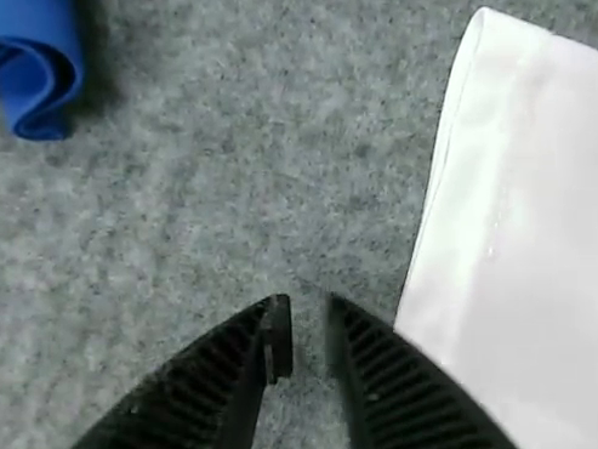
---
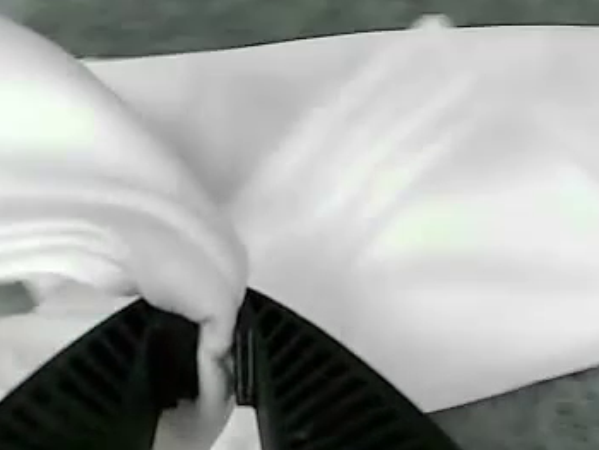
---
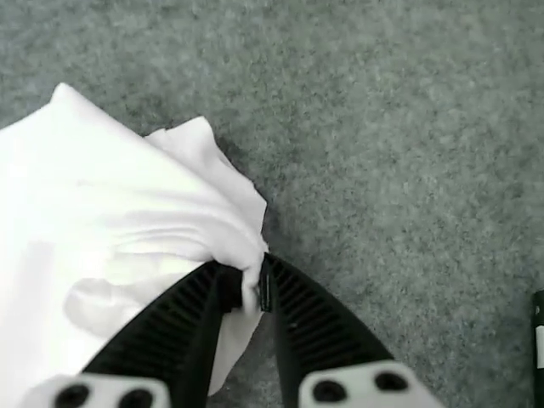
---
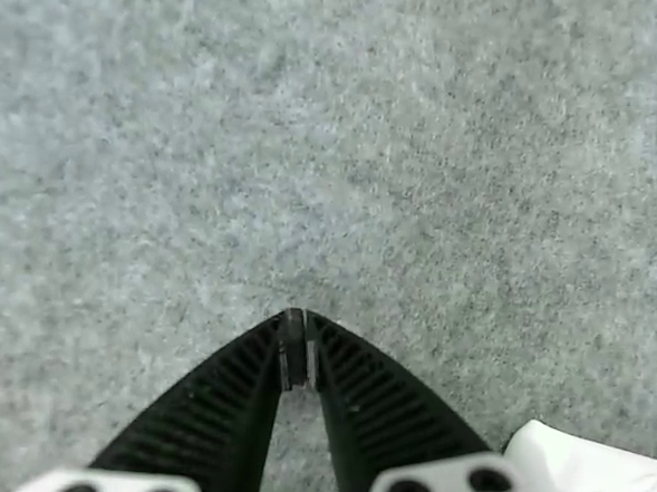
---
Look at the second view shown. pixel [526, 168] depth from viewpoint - 20.2 centimetres
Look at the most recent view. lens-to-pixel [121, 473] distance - 7.8 centimetres
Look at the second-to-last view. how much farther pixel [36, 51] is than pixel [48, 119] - 4.3 centimetres
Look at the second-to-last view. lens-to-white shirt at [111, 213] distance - 14.3 centimetres
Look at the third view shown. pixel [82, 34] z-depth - 20.0 centimetres
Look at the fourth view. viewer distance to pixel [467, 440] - 8.6 centimetres
